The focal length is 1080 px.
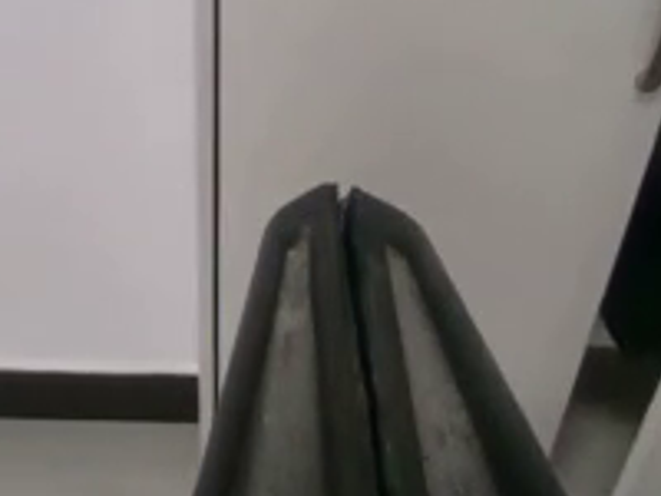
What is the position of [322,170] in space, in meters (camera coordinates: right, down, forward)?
(-0.007, -0.047, 0.662)

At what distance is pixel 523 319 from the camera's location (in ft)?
2.547

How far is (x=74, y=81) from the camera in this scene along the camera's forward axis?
0.967 m

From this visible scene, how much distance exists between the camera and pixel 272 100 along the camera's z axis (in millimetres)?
624

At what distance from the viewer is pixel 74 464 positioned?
1.209 meters

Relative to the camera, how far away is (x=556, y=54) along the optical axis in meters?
0.628

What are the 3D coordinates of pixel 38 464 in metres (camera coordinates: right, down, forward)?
(-0.337, 0.247, 1.205)

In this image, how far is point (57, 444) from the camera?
122.9cm

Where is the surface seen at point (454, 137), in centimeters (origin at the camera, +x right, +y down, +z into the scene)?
(7.3, -6.7, 66.0)

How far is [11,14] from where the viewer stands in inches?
36.19

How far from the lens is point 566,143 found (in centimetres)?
67.2

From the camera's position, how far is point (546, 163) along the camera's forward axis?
68.3 centimetres
